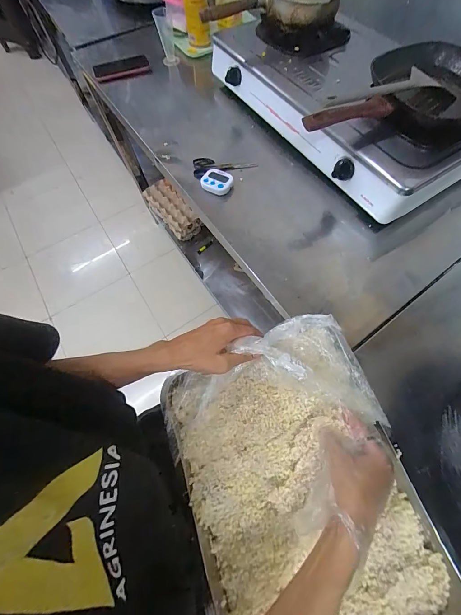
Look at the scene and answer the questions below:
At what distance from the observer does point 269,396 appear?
0.451 meters

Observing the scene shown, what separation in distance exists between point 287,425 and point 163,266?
1321 millimetres

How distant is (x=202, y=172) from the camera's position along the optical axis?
0.707 meters

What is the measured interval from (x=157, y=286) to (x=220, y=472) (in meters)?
1.354

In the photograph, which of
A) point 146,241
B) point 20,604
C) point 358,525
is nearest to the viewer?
point 20,604

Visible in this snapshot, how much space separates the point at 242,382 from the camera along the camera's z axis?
46.1cm

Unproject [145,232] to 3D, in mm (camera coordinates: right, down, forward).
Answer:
(-476, -437, 1742)

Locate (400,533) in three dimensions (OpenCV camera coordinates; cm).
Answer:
(21.4, 27.8, 40.3)

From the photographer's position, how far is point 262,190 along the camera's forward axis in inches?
30.74

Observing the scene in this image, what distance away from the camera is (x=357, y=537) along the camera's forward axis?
0.970 feet

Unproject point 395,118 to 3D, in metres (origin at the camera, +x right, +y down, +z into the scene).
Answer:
(0.311, -0.357, 0.511)

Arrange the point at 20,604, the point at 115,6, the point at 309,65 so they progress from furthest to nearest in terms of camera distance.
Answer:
the point at 115,6 → the point at 309,65 → the point at 20,604

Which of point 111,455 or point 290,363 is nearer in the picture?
point 111,455

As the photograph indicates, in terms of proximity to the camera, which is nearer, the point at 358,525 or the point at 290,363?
the point at 358,525

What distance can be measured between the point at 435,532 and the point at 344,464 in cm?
17.2

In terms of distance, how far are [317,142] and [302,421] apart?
0.564 meters

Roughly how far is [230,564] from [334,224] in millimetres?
668

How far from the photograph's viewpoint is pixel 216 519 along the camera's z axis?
42.9 centimetres

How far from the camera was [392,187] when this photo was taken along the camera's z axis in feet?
1.695

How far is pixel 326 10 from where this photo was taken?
0.639 m

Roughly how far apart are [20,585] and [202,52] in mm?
1262

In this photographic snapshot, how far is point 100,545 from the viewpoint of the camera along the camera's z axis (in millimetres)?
292

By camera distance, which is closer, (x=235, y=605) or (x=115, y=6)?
(x=235, y=605)
